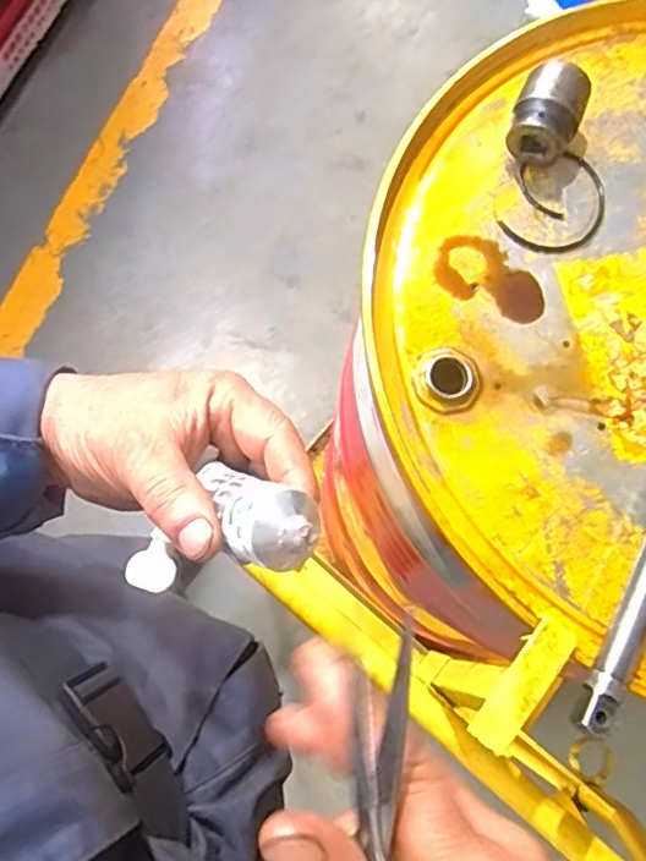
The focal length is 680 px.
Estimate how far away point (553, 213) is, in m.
0.53
